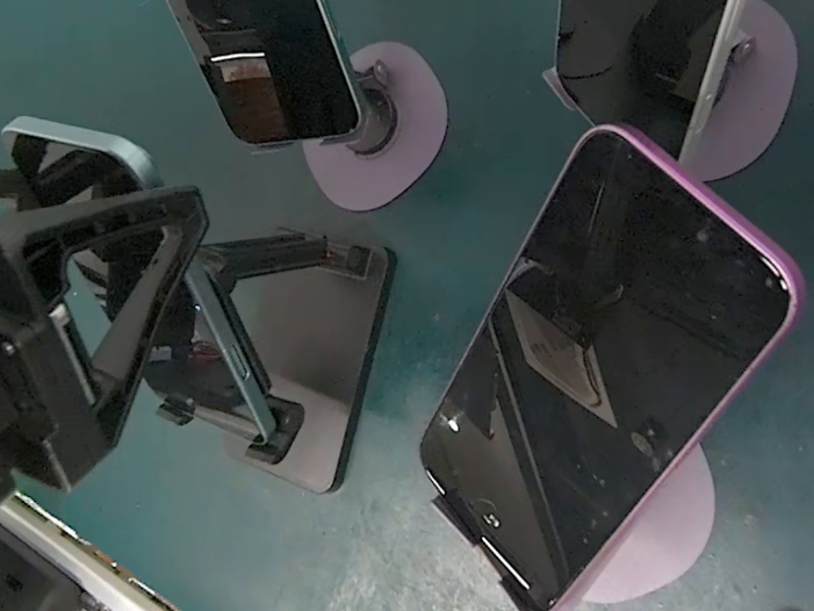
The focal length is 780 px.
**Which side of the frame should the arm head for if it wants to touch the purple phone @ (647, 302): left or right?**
right

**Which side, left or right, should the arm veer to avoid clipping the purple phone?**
left

